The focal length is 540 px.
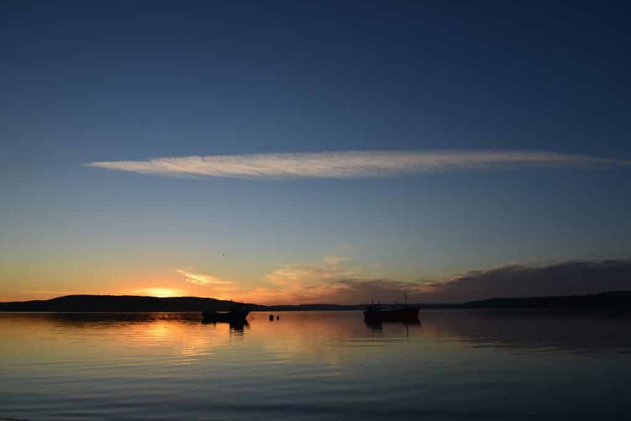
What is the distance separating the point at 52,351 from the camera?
62.0 m

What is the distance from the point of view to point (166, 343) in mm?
74812

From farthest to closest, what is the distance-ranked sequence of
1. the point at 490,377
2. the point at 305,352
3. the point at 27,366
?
the point at 305,352
the point at 27,366
the point at 490,377

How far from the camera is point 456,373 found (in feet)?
135

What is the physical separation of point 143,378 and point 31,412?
1186 cm

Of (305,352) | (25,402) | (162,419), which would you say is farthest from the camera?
(305,352)

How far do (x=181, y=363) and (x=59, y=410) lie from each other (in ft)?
70.4

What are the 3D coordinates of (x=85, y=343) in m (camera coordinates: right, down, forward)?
(-30.84, 17.84, 72.06)

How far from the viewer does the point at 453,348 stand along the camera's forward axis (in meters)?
62.3

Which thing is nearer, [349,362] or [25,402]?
[25,402]

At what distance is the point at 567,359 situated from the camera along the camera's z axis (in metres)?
49.6

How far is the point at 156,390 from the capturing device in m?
34.6

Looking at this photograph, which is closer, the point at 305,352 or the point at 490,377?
the point at 490,377

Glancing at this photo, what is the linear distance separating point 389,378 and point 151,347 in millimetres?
37944

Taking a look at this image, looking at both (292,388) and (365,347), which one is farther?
(365,347)

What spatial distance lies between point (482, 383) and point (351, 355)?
2010cm

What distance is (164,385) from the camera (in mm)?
36656

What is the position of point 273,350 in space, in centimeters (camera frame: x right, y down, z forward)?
(-493, 1658, 6375)

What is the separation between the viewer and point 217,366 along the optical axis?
4791 cm

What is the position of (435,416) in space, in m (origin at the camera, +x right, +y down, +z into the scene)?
(5.98, 10.25, 26.70)

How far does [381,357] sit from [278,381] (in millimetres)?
17697

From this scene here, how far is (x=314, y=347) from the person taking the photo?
65.6 m

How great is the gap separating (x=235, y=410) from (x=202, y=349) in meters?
38.8
